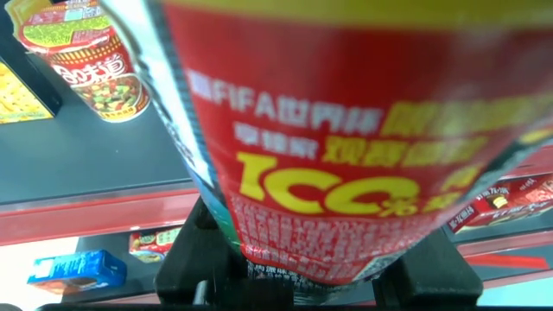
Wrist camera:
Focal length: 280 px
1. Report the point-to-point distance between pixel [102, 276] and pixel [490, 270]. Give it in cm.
113
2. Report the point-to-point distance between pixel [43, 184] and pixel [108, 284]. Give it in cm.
40
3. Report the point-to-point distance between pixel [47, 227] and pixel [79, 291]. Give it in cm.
41
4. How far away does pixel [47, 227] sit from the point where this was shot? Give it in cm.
29
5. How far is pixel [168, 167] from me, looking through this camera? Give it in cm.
30
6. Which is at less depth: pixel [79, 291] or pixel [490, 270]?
pixel [79, 291]
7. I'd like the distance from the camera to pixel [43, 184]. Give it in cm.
29
